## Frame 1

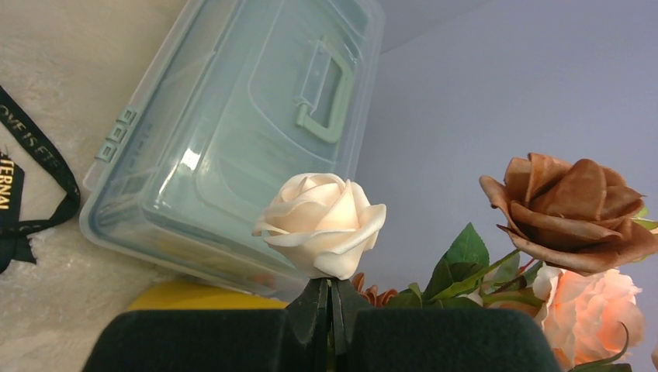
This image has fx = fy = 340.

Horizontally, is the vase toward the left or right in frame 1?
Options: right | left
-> left
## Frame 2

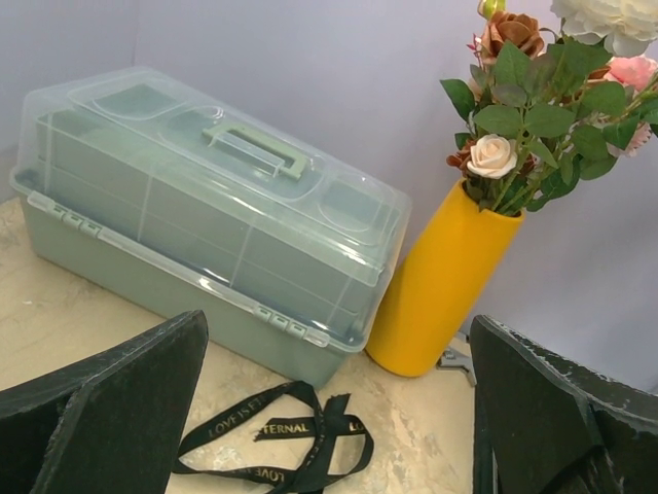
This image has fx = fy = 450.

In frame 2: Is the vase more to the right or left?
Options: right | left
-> right
